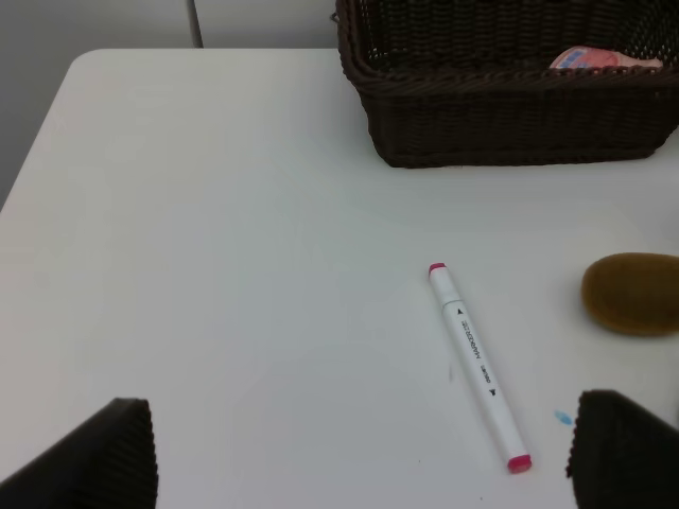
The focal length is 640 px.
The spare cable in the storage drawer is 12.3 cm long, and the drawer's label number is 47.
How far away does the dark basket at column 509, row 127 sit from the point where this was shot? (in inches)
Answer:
I'd say 20.3 inches.
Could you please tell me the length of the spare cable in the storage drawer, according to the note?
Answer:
12.3 cm
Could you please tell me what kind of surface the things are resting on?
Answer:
A plain white tabletop
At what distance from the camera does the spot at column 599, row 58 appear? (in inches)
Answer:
Roughly 23.6 inches from the viewpoint.
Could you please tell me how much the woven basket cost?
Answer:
I'm sorry, but the photo can't show what the basket cost.
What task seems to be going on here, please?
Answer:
Possibly picking up the marker
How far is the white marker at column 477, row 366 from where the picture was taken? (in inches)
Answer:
Roughly 15.9 inches.
